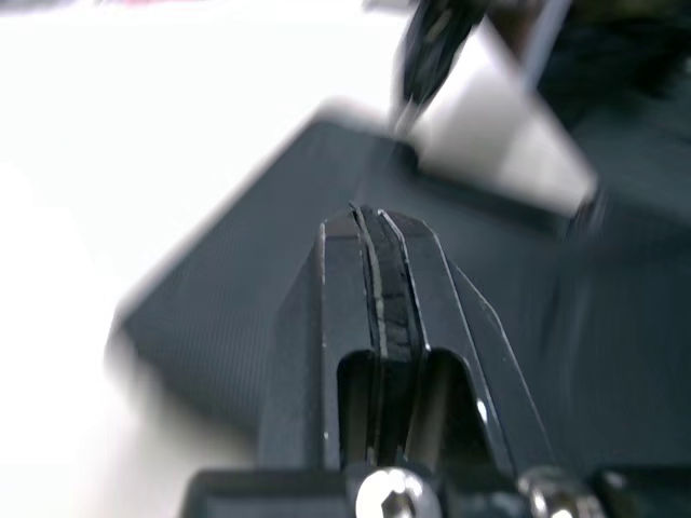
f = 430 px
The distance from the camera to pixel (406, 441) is 6.4 centimeters.
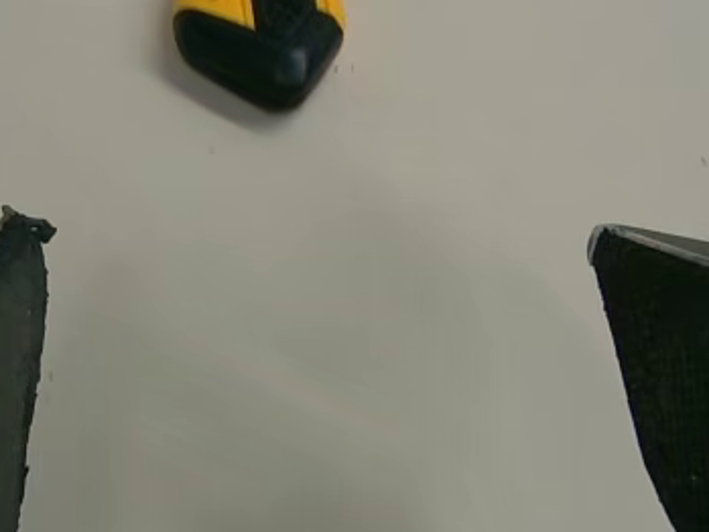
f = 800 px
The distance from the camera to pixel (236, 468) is 11.0 centimeters.
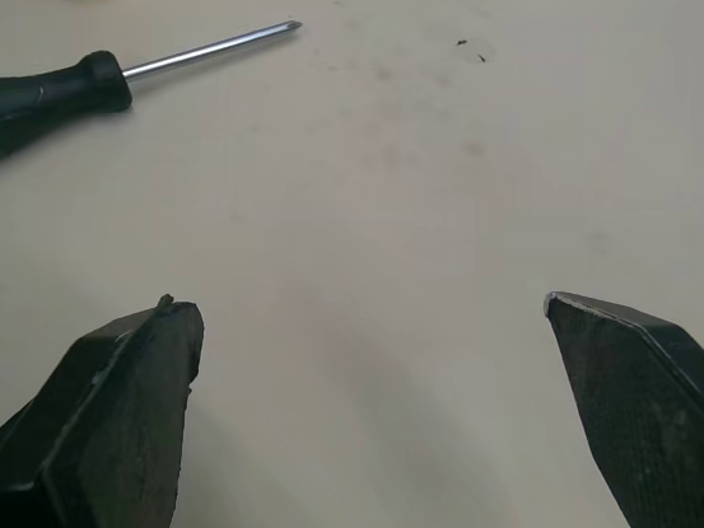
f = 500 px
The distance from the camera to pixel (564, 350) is 9.5 centimeters.
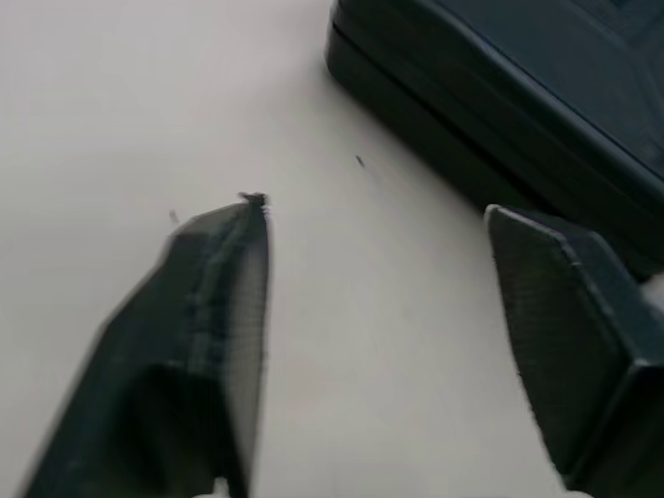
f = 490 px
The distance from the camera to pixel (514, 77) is 14.5 centimeters.
